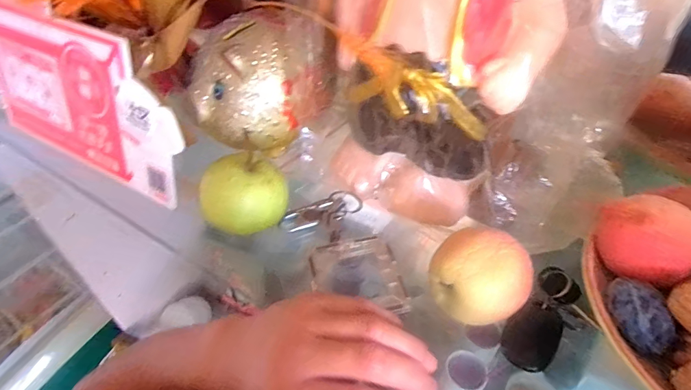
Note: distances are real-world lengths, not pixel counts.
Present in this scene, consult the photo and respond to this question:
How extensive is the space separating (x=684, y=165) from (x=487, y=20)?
275 millimetres

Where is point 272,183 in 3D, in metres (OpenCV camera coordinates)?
(-0.064, -0.010, 0.342)

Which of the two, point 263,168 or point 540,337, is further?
point 263,168

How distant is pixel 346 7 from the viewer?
0.354 m

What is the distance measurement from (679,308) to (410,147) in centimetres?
22.1

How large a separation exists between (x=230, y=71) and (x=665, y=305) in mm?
393

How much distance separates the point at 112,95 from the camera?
369 millimetres

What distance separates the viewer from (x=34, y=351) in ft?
3.012

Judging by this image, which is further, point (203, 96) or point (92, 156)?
point (92, 156)

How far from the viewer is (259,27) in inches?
15.21

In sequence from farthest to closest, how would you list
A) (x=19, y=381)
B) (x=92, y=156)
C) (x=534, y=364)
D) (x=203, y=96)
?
(x=19, y=381)
(x=92, y=156)
(x=203, y=96)
(x=534, y=364)

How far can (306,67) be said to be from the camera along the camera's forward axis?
1.250 ft

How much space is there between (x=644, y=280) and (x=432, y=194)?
0.558ft

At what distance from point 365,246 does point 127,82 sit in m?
0.256

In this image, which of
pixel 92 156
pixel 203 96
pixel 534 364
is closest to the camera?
pixel 534 364

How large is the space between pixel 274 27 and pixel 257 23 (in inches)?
1.15

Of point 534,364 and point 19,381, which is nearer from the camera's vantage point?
point 534,364

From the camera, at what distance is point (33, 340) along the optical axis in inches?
36.27

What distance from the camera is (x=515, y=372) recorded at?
0.922m

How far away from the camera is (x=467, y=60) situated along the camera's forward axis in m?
0.286

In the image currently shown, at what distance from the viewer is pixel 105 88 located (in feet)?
1.227

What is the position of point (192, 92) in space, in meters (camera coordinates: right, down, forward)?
(-0.154, -0.103, 0.392)

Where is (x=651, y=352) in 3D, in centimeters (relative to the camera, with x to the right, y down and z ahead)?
(20.1, 10.3, 25.5)
